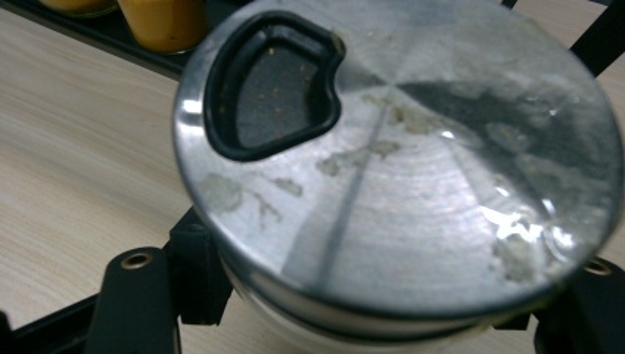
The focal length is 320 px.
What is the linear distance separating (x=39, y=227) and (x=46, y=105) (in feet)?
0.36

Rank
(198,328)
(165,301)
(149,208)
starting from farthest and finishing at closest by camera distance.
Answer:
1. (149,208)
2. (198,328)
3. (165,301)

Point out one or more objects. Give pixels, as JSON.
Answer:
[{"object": "metal lid", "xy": [398, 164]}]

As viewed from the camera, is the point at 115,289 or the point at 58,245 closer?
the point at 115,289

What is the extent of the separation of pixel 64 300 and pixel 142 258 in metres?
0.15

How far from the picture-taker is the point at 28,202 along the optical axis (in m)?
0.21

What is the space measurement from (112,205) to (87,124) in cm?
8.0

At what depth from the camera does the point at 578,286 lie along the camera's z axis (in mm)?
70

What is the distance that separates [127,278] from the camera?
0.07m

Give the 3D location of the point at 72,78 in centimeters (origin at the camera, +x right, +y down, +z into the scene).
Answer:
(-20.4, -8.4, 27.2)

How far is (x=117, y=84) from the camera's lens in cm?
27.2

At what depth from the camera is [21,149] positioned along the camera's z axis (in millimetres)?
230

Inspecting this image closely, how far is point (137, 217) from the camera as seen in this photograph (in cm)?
21.1

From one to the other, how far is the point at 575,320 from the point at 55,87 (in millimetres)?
350

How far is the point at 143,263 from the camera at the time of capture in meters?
0.08

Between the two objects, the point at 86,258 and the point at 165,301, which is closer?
the point at 165,301

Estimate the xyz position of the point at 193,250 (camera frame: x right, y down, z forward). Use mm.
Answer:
(-31, 19, 84)

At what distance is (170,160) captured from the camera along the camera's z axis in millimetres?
236
